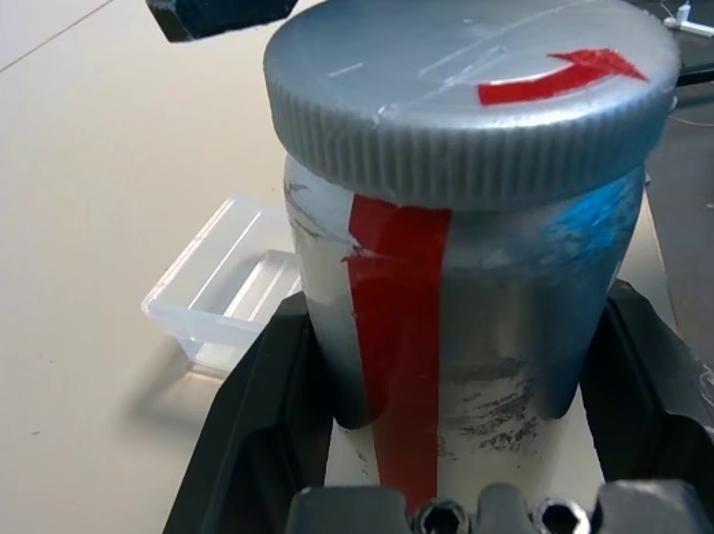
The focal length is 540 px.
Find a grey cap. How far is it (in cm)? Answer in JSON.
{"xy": [487, 92], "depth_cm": 6.6}
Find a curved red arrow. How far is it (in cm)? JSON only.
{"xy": [591, 65], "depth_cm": 7.1}
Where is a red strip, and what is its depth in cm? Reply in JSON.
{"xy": [395, 267], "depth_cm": 7.4}
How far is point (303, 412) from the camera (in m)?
0.098
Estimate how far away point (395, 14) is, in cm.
8.5
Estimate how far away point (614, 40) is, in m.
0.076
